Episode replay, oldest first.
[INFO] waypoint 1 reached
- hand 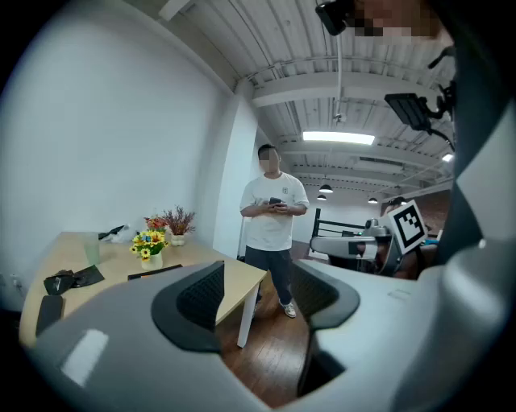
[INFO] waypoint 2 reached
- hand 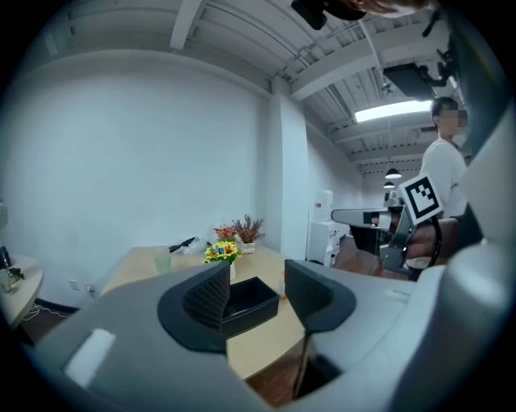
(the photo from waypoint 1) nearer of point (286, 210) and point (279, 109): Point (286, 210).
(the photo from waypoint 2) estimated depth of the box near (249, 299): 39.4 centimetres.
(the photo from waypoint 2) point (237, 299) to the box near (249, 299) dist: 5.0 centimetres.
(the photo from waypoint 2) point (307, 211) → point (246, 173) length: 92.6 centimetres.
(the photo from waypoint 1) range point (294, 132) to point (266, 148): 242.3 centimetres.
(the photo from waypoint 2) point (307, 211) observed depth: 153.1 centimetres.
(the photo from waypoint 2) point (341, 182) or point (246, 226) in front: Point (246, 226).
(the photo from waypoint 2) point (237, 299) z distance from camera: 37.5 centimetres.
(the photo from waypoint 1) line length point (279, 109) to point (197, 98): 167.6 centimetres.
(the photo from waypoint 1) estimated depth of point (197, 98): 101.3 centimetres.
